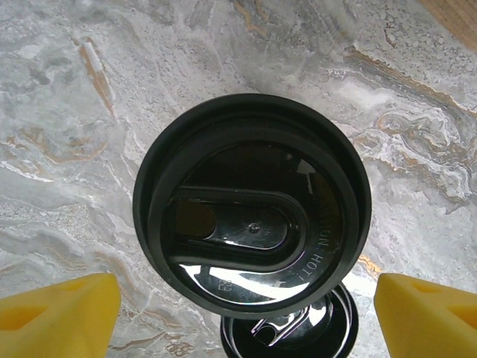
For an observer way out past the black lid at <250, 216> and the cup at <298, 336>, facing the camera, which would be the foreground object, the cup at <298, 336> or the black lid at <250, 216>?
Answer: the cup
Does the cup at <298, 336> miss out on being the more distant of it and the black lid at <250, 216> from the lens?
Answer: no
